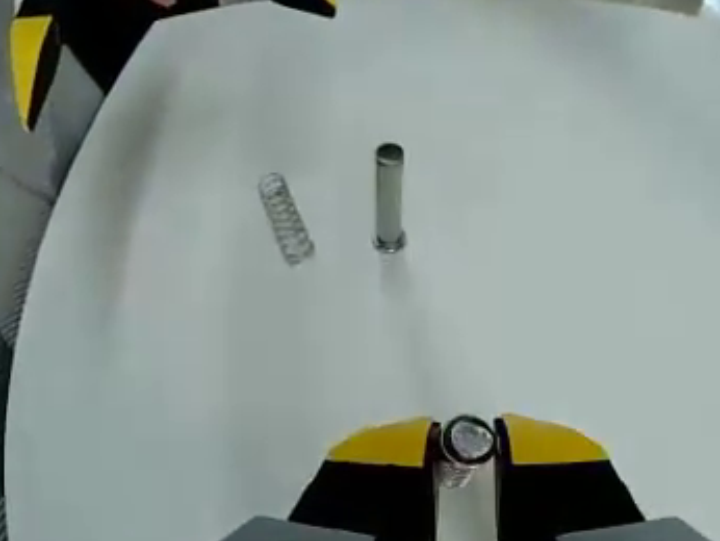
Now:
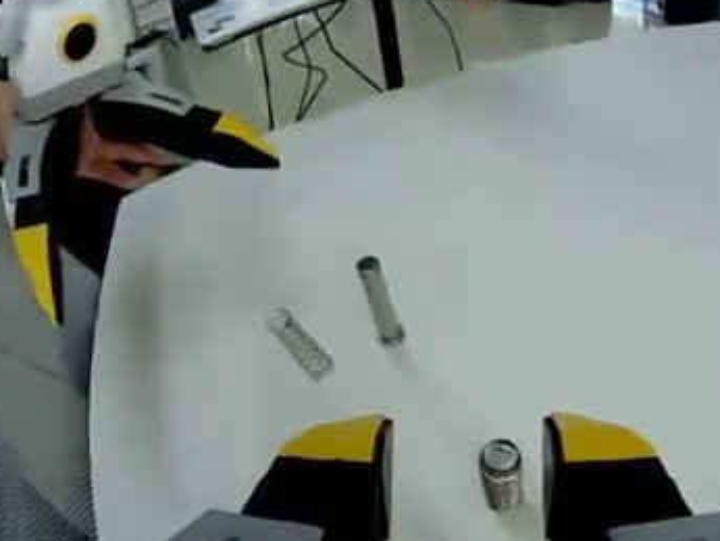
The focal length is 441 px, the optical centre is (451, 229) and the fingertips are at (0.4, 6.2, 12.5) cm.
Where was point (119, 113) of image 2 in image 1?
out of view
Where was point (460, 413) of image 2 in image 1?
[439, 350]
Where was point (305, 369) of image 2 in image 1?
[281, 248]
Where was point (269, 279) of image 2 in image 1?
[280, 141]
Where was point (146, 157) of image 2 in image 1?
out of view
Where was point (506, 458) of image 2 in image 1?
[477, 444]
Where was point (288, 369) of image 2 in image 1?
[264, 243]
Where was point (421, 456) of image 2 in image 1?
[381, 392]
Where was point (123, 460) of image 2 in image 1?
[67, 297]
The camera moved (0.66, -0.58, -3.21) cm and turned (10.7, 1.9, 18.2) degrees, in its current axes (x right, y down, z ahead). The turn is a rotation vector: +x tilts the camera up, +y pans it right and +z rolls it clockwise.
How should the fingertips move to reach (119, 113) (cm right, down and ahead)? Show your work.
In image 1: out of view, so can't triangulate
Estimated depth ~ 20.7 cm
Right of the camera ~ -20.4 cm
Down from the camera ~ -7.1 cm
Offset = (right, down, depth) - fingertips = (-20.4, -7.1, 20.7) - (0.4, 6.2, 12.5) = (-20.8, -13.3, 8.2) cm
Between the fingers? no
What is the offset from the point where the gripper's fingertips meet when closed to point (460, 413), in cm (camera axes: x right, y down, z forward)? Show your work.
In image 1: (439, 350)
Lens distortion: too large to triangulate
Estimated depth ~ 20.7 cm
Right of the camera ~ 0.5 cm
Down from the camera ~ 9.2 cm
Offset = (right, down, depth) - fingertips = (0.5, 9.2, 20.7) - (0.4, 6.2, 12.5) = (0.1, 3.0, 8.2) cm
Between the fingers? no
